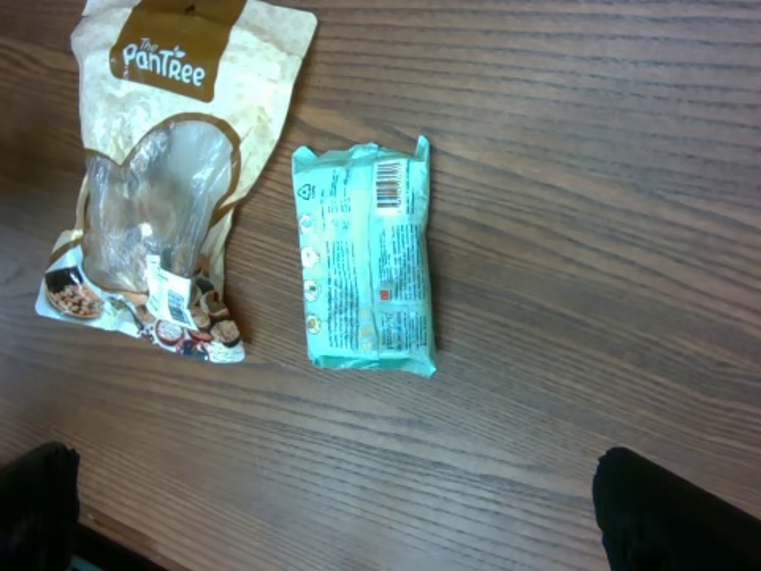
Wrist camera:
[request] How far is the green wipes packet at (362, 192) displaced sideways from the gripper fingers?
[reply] Right by 6 mm.
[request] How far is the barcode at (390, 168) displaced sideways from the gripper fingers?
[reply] Right by 21 mm.
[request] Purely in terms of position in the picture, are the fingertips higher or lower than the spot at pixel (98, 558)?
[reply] Higher.
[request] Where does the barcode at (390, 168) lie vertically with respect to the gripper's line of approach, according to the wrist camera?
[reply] Up by 14 mm.
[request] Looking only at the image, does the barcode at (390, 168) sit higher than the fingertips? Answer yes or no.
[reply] Yes.
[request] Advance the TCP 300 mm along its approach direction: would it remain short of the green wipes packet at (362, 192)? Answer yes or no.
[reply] No.
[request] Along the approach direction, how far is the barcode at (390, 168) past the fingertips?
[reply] ~197 mm.
